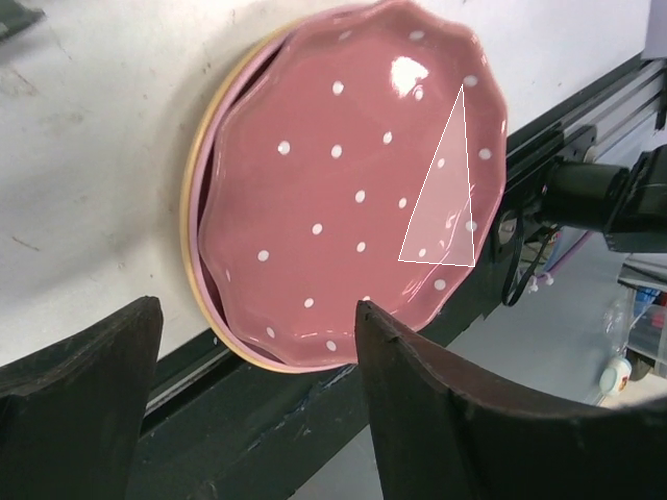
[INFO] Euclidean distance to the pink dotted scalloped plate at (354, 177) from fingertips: 123 mm
